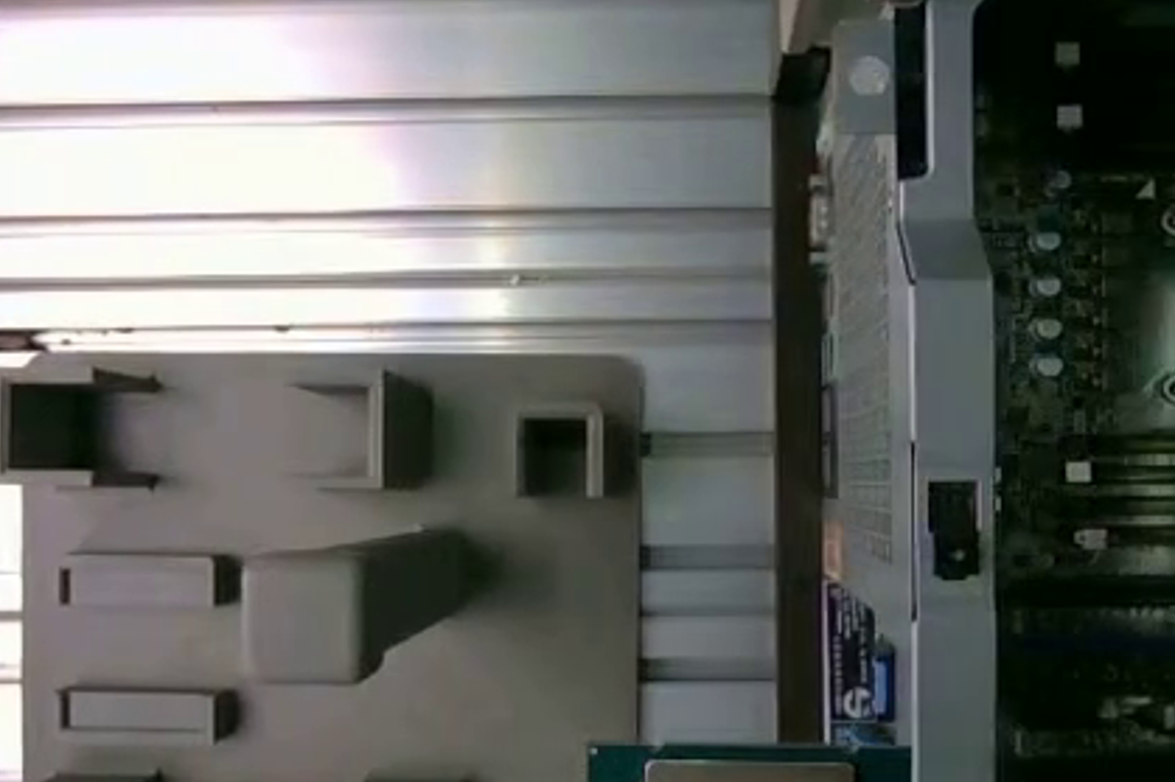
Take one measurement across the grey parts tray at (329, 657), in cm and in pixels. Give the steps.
Actual size ≈ 21.7 cm
Opposite edges: (23, 651), (637, 651)
Apparent size = 637 − 23 = 614 px
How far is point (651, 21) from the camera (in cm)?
38.8
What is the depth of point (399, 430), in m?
0.363
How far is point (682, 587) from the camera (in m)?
0.392
